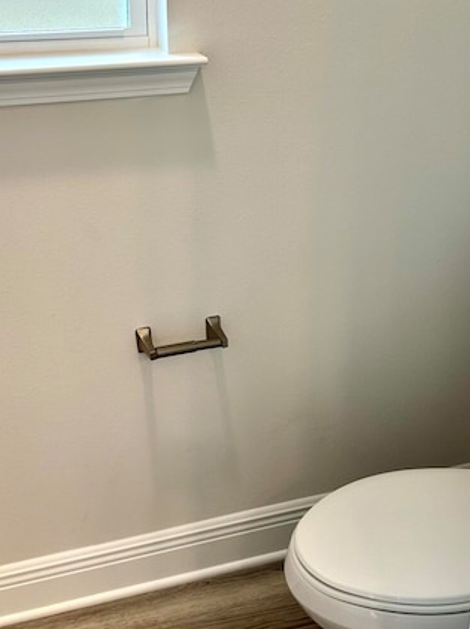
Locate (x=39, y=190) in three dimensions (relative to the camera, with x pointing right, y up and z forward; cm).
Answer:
(-37, 23, 155)

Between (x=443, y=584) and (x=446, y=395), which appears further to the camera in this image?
(x=446, y=395)

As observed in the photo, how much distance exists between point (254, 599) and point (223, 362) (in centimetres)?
57

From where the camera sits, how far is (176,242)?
1698 millimetres

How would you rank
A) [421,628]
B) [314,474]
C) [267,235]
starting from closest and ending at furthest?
[421,628] → [267,235] → [314,474]

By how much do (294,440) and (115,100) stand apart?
0.92 meters

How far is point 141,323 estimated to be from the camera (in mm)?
1751

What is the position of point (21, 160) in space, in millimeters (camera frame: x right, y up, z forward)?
(-395, 285, 1515)

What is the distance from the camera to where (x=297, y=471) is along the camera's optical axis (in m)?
2.06

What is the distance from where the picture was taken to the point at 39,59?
1481 millimetres

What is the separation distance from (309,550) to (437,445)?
0.72m

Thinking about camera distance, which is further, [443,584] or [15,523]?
[15,523]

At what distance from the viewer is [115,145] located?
61.5 inches

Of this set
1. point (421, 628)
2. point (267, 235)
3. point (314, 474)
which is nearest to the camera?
point (421, 628)

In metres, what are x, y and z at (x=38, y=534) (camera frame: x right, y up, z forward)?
(-0.43, -0.47, 1.88)

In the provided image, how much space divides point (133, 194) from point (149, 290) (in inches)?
8.4

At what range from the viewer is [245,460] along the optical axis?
6.54ft

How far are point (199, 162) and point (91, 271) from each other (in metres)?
0.30

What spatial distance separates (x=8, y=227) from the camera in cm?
156

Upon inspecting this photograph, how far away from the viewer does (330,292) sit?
6.14 feet

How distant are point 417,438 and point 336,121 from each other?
0.86m

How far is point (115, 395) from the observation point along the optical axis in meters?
1.80
